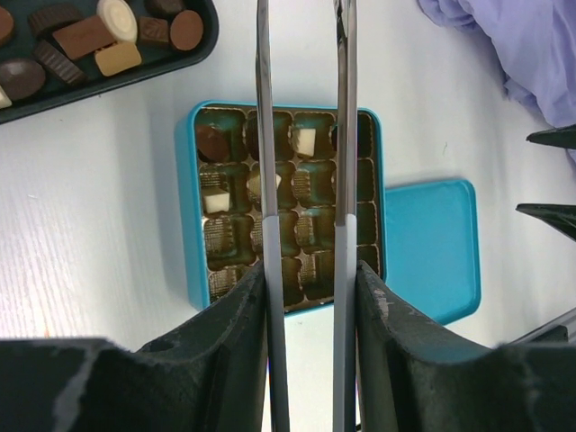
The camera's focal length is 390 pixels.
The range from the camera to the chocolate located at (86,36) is 0.298 m.
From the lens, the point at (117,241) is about 0.329 m away.
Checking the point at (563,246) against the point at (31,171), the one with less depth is the point at (31,171).
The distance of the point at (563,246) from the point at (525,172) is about 0.170 m.
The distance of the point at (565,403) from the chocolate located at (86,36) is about 0.351 m.
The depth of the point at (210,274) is 0.348 m.
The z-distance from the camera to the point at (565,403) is 0.030 m.
